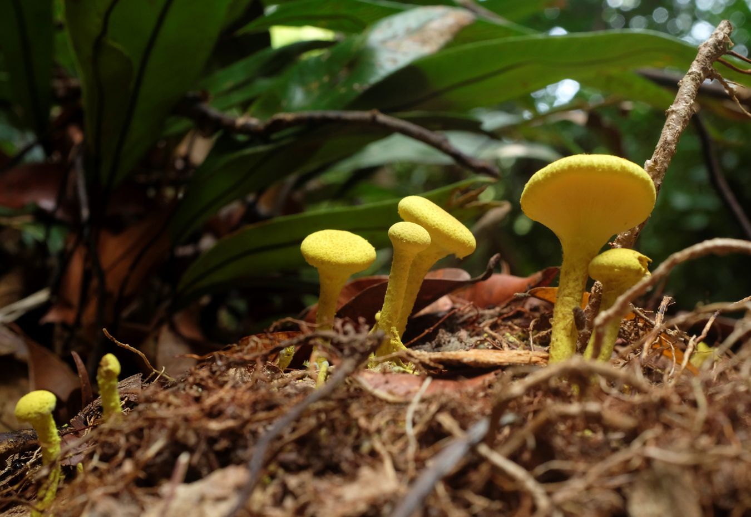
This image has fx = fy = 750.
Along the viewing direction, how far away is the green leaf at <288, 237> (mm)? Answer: 286 millimetres.
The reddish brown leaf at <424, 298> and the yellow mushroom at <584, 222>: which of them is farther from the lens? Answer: Probably the reddish brown leaf.
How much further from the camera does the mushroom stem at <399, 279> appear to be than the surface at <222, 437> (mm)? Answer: I'd say 34 millimetres.
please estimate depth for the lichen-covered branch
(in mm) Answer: Looks like 187 millimetres.
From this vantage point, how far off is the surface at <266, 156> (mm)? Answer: Somewhere near 299 millimetres.
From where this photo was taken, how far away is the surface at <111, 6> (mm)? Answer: Looks like 260 millimetres.
